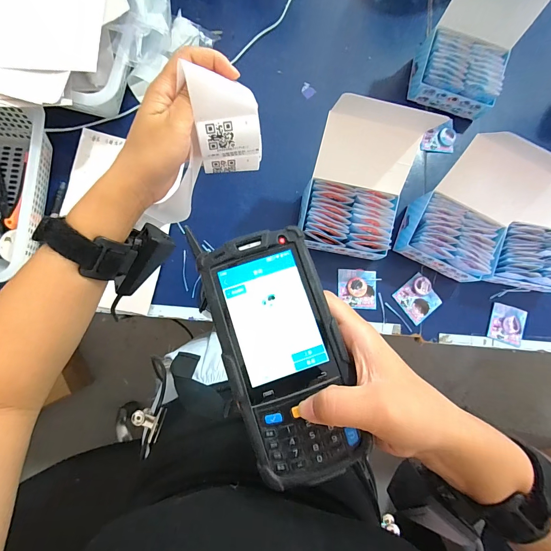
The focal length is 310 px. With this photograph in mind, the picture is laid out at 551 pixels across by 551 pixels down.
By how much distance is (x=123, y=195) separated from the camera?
23.7 centimetres

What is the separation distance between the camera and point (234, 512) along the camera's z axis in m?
0.178

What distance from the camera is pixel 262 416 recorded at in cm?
18.5

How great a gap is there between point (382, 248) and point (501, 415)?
131.2 cm

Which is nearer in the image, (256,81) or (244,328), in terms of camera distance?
(244,328)

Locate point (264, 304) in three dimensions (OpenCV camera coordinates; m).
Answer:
(-0.007, 0.018, 0.200)

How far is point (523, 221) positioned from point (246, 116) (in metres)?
0.523

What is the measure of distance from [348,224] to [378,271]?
116 mm

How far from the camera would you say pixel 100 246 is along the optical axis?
0.241 meters

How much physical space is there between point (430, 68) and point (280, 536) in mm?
684

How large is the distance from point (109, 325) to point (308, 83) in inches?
40.91

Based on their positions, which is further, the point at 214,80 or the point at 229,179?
the point at 229,179

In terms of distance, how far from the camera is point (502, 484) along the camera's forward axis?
186 mm

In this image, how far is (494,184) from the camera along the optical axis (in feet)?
1.606

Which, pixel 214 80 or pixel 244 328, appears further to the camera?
pixel 214 80

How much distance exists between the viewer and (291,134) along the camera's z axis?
0.581 meters

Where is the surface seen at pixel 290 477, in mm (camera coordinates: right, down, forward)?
(8, 115, 179)

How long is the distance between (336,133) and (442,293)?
1.142 feet

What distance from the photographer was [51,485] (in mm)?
705

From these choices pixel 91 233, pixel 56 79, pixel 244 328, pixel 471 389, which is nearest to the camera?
pixel 244 328

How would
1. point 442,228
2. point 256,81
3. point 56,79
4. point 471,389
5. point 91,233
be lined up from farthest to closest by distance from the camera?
point 471,389
point 256,81
point 442,228
point 56,79
point 91,233

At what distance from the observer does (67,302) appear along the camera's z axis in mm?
240

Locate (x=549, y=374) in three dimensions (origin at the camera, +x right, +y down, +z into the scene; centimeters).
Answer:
(114.1, 41.1, 130.3)
